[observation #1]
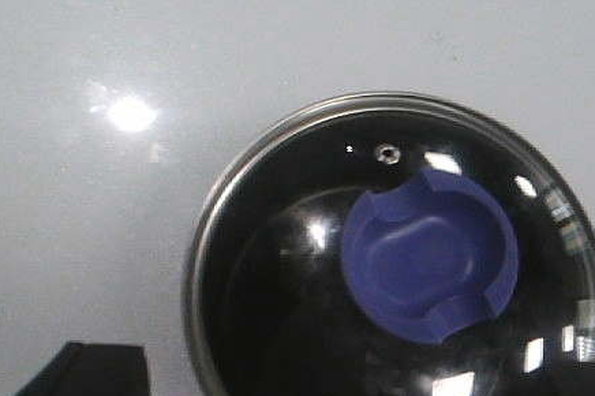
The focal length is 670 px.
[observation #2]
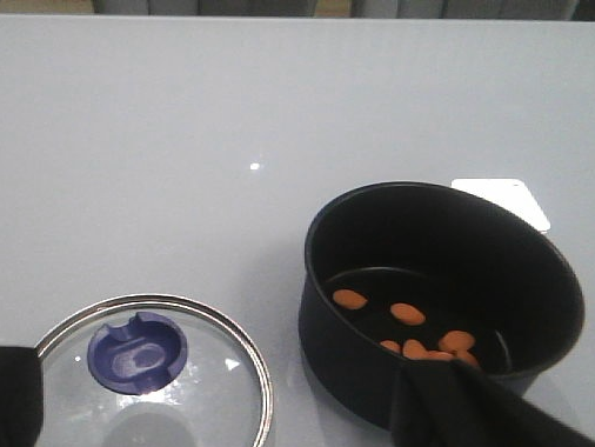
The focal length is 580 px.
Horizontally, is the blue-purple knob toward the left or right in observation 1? right
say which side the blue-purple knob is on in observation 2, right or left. left
